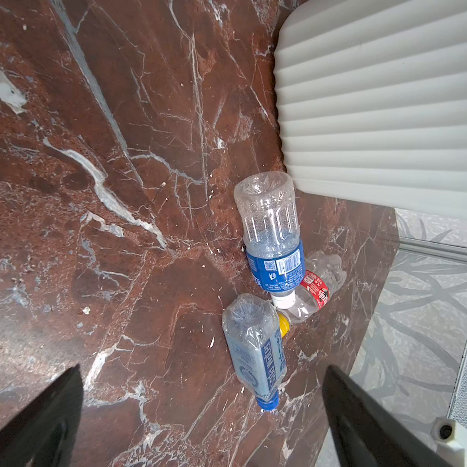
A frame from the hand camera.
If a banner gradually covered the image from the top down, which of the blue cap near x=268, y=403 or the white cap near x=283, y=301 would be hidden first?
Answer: the white cap
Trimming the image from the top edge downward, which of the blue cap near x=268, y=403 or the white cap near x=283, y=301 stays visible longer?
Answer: the blue cap
